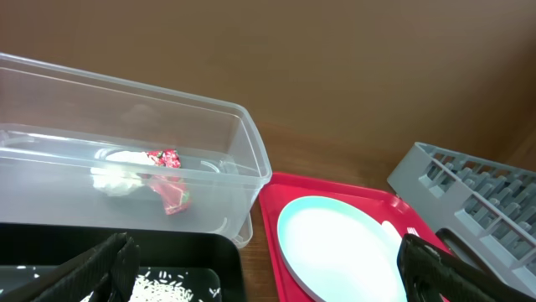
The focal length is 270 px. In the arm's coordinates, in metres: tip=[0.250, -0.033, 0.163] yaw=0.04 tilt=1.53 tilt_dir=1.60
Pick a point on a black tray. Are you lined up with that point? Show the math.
Black tray: at (38, 246)
Where the gripper would land, going straight down: below the image
Error right in the image ~ -0.148 m
Error up in the image ~ 0.088 m
Image right, in the arm's axes = (cos(yaw), sin(yaw)) = (cos(0.04), sin(0.04)) = (0.999, 0.040)
Image up, in the arm's axes = (-sin(yaw), cos(yaw)) = (-0.040, 0.999)
Move = error right * image right + error up * image up = -0.148 * (0.999, 0.040) + 0.088 * (-0.040, 0.999) = (-0.151, 0.082) m
New position = tip + move = (0.250, -0.033) + (-0.151, 0.082) = (0.099, 0.049) m
Length of the move = sqrt((-0.151)**2 + 0.082**2) = 0.172 m
Lined up (within 0.02 m)? 0.172 >= 0.02, so no
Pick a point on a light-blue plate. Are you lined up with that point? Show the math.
Light-blue plate: at (339, 250)
Where the gripper would land, going straight down: below the image
Error right in the image ~ 0.155 m
Error up in the image ~ 0.185 m
Image right, in the arm's axes = (cos(yaw), sin(yaw)) = (cos(0.04), sin(0.04)) = (0.999, 0.040)
Image up, in the arm's axes = (-sin(yaw), cos(yaw)) = (-0.040, 0.999)
Move = error right * image right + error up * image up = 0.155 * (0.999, 0.040) + 0.185 * (-0.040, 0.999) = (0.147, 0.191) m
New position = tip + move = (0.250, -0.033) + (0.147, 0.191) = (0.397, 0.158) m
Length of the move = sqrt(0.147**2 + 0.191**2) = 0.241 m
Lined up (within 0.02 m)? 0.241 >= 0.02, so no
